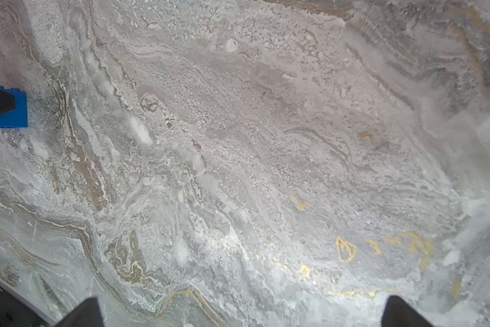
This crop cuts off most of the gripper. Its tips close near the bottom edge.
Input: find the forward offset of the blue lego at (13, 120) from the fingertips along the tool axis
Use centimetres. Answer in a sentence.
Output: The gripper's remaining advance to be level with the blue lego at (13, 120) is 25.0 cm.
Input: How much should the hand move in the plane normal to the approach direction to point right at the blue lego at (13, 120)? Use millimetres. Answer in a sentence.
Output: To center the blue lego at (13, 120) on the tool axis, the gripper moves 259 mm to the left and 32 mm down.
